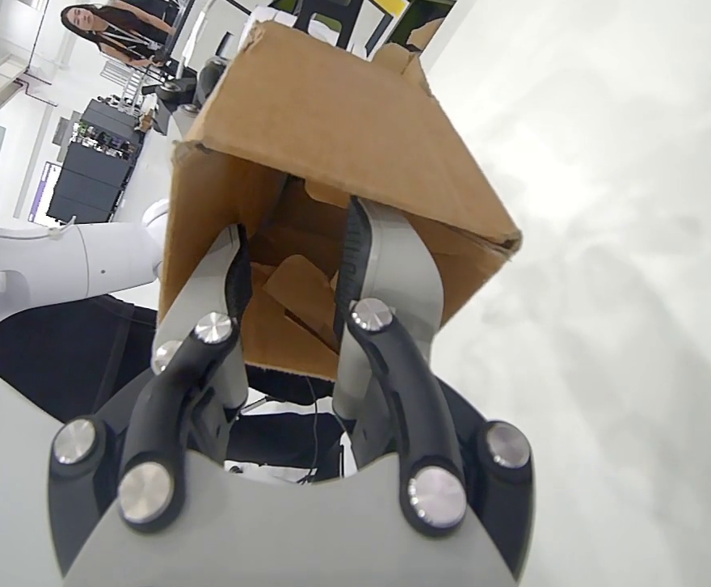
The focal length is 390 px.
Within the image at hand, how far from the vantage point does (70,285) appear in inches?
15.46

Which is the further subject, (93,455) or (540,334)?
(540,334)

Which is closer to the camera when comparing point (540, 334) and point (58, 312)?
point (540, 334)

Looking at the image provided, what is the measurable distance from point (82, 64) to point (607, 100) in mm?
6155

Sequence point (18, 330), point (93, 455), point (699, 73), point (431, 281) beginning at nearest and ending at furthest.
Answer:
point (93, 455), point (431, 281), point (699, 73), point (18, 330)

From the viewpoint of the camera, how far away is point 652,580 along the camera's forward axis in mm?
326

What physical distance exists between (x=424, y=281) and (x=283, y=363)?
67mm

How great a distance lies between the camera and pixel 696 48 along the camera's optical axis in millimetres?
333

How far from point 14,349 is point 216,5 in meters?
1.39

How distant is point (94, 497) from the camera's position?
2.46 inches

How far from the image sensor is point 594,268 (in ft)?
1.27

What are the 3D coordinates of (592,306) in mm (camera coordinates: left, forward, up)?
(-218, 385, -11)

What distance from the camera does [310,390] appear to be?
126.3cm

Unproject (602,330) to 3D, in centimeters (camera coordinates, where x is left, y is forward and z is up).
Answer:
(-22.0, 37.7, -3.2)

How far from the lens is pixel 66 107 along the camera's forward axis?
4.28 meters

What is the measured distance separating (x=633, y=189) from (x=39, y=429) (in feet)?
1.78

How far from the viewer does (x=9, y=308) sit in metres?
0.38

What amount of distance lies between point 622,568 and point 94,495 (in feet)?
1.37

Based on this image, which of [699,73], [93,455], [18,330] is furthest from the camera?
[18,330]

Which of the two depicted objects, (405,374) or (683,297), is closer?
(405,374)

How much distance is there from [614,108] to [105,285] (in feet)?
1.91

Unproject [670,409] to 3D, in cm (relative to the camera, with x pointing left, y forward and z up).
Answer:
(-24.4, 33.3, -9.0)

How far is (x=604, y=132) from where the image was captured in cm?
39.0
